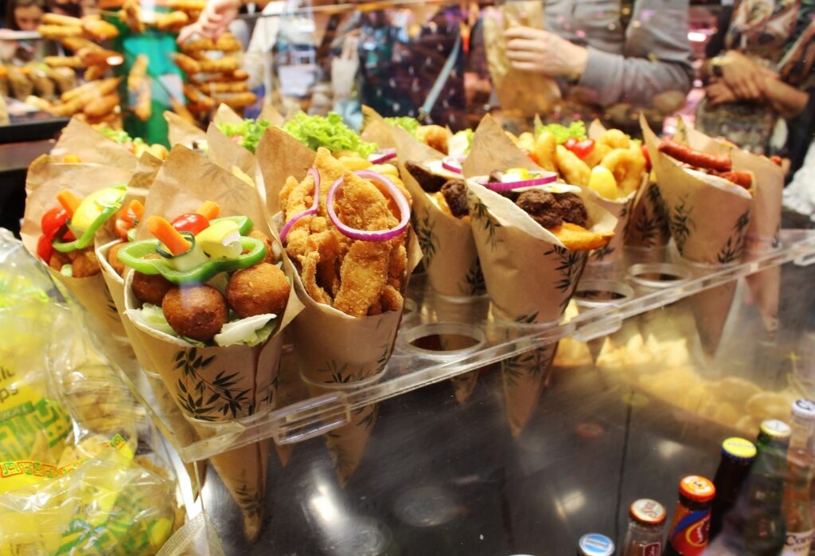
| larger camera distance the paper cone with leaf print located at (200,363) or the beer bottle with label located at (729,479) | the beer bottle with label |
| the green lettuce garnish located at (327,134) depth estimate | 70.2 centimetres |
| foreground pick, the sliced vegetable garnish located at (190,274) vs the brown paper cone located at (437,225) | the sliced vegetable garnish |
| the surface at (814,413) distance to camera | 77.2 centimetres |
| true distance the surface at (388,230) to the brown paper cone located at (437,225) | 13.1 centimetres |
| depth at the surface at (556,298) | 63.6 centimetres |
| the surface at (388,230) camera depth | 52.7 centimetres |
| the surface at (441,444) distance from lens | 65.7 centimetres |
